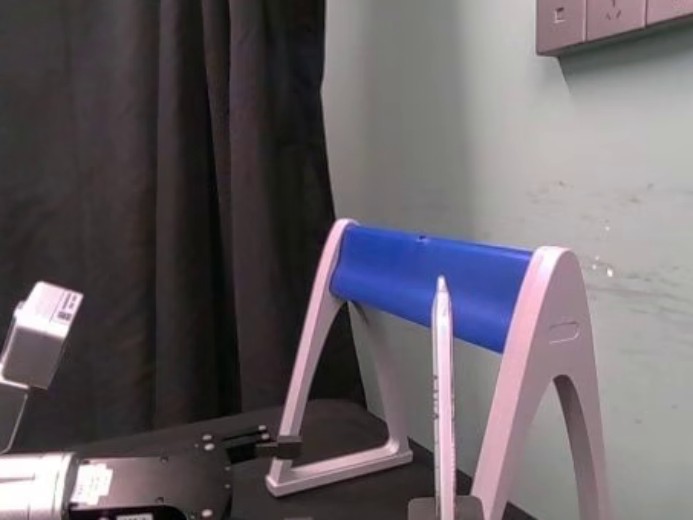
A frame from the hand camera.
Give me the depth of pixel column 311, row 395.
Around 121.5 cm.
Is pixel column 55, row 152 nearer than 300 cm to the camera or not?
Yep.
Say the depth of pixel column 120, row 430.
It's 116.2 cm away.
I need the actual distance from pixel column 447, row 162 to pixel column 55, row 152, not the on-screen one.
Approximately 72.0 cm.
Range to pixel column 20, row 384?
I'd say 32.7 cm.
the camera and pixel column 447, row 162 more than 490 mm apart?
Yep.
